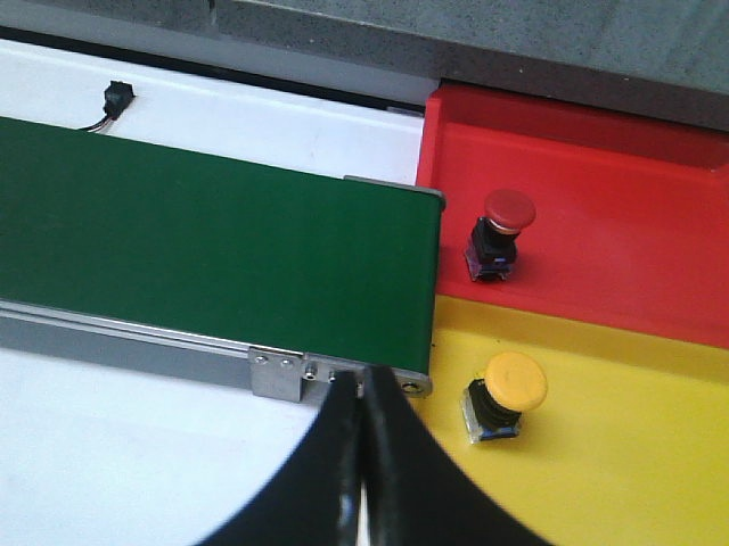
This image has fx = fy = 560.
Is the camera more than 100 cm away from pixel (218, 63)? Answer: No
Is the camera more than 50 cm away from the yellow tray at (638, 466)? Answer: No
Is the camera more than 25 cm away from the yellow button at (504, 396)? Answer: Yes
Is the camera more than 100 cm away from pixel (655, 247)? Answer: No
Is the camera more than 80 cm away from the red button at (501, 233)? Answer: No
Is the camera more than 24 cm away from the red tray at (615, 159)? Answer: Yes
